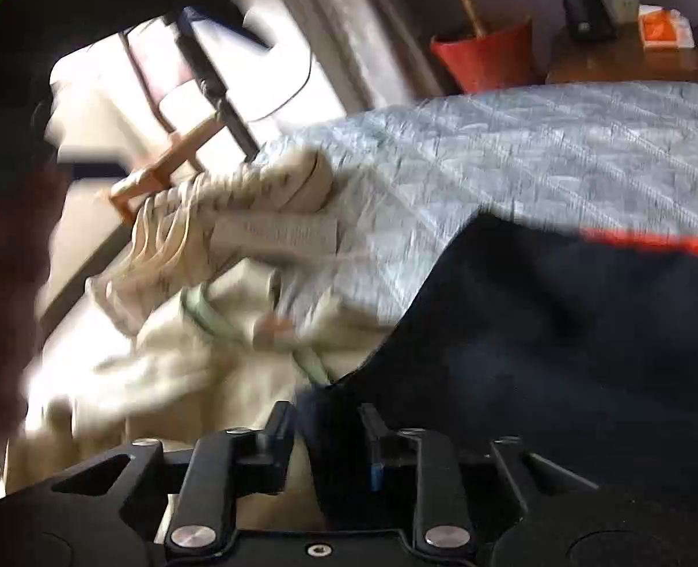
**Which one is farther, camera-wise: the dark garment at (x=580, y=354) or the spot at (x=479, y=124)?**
spot at (x=479, y=124)

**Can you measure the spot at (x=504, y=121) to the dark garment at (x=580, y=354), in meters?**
0.303

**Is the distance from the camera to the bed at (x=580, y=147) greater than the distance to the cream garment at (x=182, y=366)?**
yes

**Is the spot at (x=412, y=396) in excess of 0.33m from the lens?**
no

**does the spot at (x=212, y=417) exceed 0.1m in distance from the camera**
yes

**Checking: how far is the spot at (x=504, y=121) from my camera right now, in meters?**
0.407

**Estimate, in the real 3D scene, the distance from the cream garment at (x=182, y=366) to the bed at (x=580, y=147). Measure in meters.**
0.353

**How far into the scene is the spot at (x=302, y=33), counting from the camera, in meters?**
0.966

